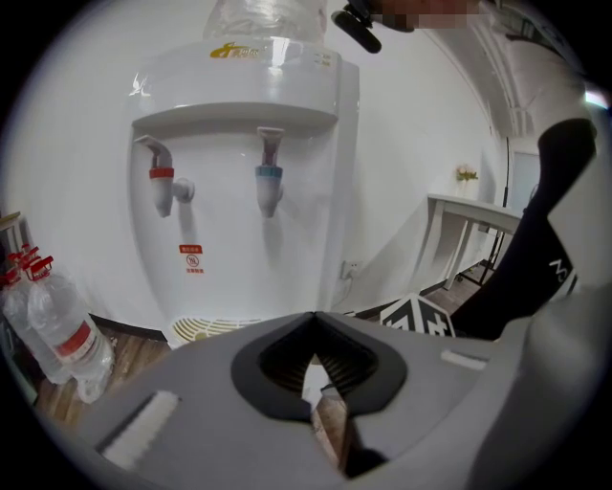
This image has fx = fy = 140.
| the spot at 429,213 camera range (centimetres) | 65.1 |
| sensor-to-spot at 206,185 distance (centimetres) | 14.1 |
| foreground pick, the spot at 434,232 vs the spot at 245,319 | spot at 245,319 |
| the spot at 399,183 depth (from camera) (centimetres) | 52.7 |
| true distance the spot at 245,319 to the spot at 434,232 (centimetres) | 90.5 |
| direct distance the spot at 223,269–the spot at 399,183 (centimetres) | 67.7 |
